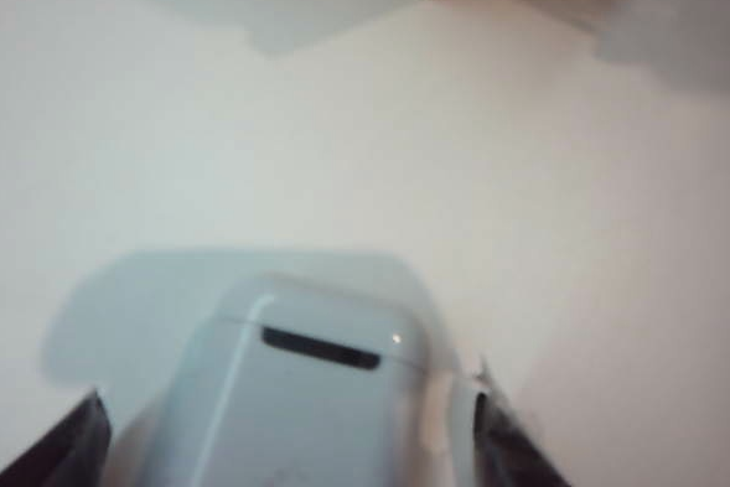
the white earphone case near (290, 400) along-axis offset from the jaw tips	7 mm
